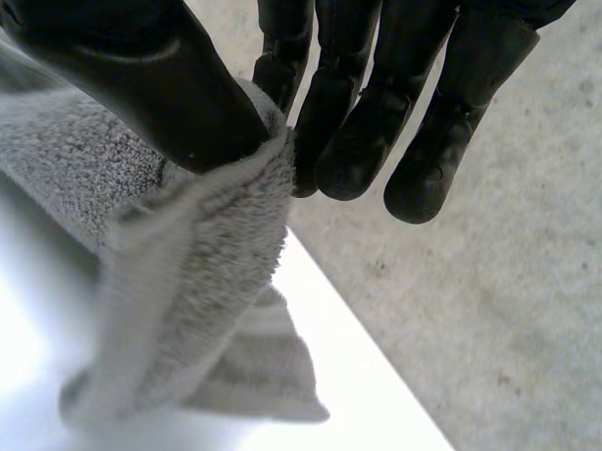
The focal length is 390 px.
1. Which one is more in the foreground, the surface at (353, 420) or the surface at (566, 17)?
the surface at (353, 420)
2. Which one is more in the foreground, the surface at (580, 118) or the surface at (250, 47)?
the surface at (580, 118)
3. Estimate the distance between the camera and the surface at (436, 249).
52 centimetres
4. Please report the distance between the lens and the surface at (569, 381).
44 centimetres
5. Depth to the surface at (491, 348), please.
48 centimetres
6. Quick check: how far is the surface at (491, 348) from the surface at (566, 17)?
41 centimetres
